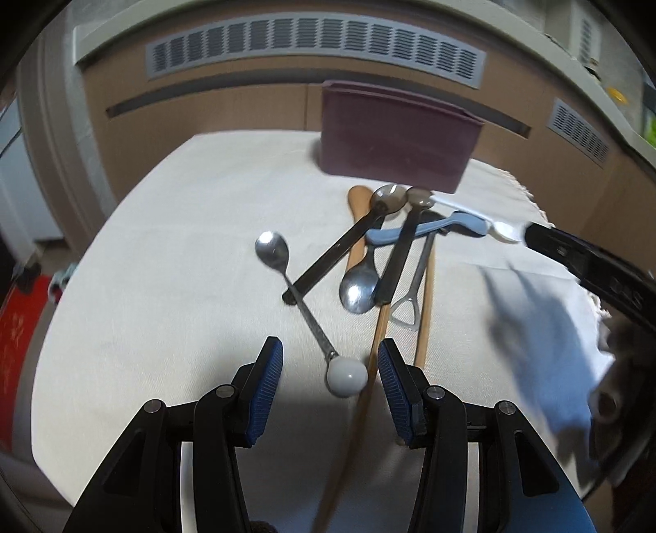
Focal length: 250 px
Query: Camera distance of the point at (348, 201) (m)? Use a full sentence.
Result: In camera coordinates, the point at (348, 201) has a depth of 0.248 meters.
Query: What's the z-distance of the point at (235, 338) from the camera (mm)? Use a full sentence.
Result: Seen from the camera, the point at (235, 338) lies at a depth of 146 millimeters.
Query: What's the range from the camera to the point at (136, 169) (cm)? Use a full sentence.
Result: Seen from the camera, the point at (136, 169) lies at a depth of 40.9 centimeters.
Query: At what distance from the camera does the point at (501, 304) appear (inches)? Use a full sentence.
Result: The point at (501, 304) has a depth from the camera of 7.1 inches.
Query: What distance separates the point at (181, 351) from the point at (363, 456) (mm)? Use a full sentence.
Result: Measured in 3D, the distance from the point at (181, 351) to the point at (363, 456) is 124 millimeters.
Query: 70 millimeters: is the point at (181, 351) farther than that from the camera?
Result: Yep
